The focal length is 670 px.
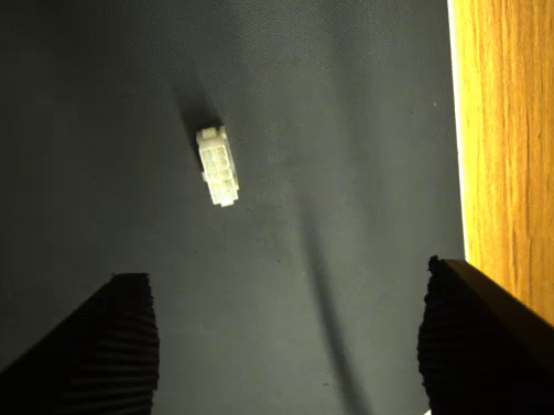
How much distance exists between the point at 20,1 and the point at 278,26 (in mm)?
85

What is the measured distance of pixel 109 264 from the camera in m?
0.261

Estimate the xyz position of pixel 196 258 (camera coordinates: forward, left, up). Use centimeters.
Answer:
(26.5, 3.2, -2.0)

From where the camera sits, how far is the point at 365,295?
0.287m

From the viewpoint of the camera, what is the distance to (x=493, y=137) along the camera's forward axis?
26.9 cm

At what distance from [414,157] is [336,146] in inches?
1.30

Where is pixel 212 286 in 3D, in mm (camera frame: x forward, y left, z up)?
(272, 26, -32)

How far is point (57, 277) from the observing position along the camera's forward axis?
26.0 centimetres

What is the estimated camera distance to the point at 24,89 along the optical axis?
0.228 m

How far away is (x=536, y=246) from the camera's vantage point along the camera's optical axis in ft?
0.968

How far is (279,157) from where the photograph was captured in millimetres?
254

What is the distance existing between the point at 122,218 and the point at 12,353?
75 mm

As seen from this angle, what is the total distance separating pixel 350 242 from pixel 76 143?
11.4 cm

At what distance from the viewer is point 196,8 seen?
0.747 ft

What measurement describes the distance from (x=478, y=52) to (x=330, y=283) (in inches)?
4.29

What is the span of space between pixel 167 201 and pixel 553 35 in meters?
0.161

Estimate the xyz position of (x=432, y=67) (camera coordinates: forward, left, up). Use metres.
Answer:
(0.251, -0.058, 0.052)

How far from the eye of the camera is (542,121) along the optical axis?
27.1 cm
